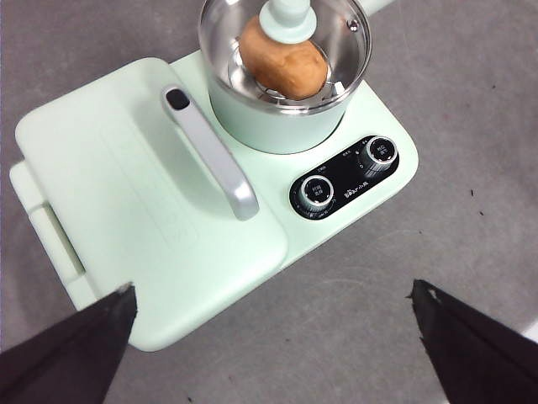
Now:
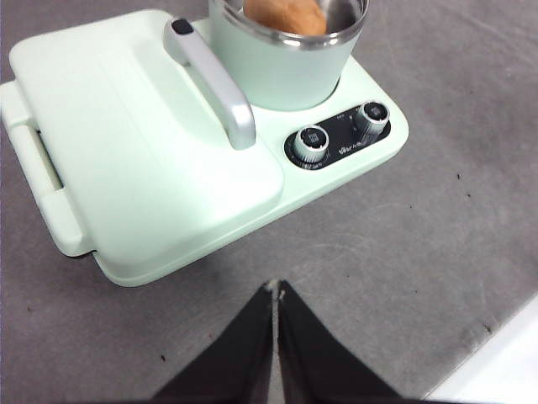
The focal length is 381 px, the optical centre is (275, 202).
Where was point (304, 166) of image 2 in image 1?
[310, 215]
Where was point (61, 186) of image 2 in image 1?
[83, 270]
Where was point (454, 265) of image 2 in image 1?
[460, 292]
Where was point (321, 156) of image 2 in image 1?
[326, 206]
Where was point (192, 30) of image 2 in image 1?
[187, 103]
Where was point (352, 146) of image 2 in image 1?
[358, 188]
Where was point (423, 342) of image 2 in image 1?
[425, 372]
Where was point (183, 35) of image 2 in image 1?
[179, 110]
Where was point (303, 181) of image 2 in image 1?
[308, 233]
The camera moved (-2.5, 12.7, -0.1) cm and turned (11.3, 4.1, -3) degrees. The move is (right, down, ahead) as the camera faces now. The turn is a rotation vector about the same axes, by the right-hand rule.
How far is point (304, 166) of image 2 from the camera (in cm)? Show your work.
In image 1: (310, 215)
Lens distortion: small
With the camera's turn undone = (310, 215) rotated by (-11.3, -4.1, 3) degrees = (280, 293)
Shift in y = 293 - 166 = 127 px
Pixels from centre = 293 - 202 = 91 px
Depth = (focal length * move down - pixels from centre * move ahead) / shift = (381 * 12.7 - 91 * (-0.1)) / 127 = (4838.7 - (-9.1)) / 127 = 4847.8 / 127 = 38.2 cm
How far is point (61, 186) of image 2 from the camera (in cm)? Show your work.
In image 1: (83, 270)
Lens distortion: small
With the camera's turn undone = (83, 270) rotated by (-11.3, -4.1, 3) degrees = (29, 344)
Shift in y = 344 - 186 = 158 px
Pixels from centre = 344 - 202 = 142 px
Depth = (focal length * move down - pixels from centre * move ahead) / shift = (381 * 12.7 - 142 * (-0.1)) / 158 = (4838.7 - (-14.2)) / 158 = 4852.9 / 158 = 30.7 cm
